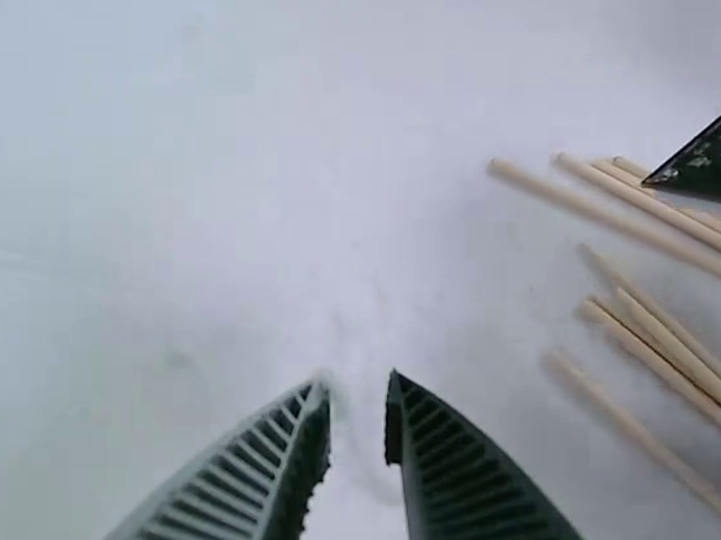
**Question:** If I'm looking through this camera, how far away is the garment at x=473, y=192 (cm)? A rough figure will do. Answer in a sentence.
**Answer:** I can't tell, because I don't see any garment.

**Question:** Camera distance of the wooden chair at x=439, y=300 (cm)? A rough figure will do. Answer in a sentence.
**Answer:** I can't tell, because I don't see any wooden chair.

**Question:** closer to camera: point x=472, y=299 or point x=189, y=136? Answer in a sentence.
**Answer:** Checking point x=472, y=299 against point x=189, y=136, the one with less depth is point x=472, y=299.

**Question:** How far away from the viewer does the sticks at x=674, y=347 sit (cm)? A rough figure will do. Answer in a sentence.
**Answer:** The sticks at x=674, y=347 has a depth from the camera of 23 centimeters.

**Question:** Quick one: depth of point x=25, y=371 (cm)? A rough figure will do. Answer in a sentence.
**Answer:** From the viewpoint of this photo, point x=25, y=371 is 26 centimeters away.

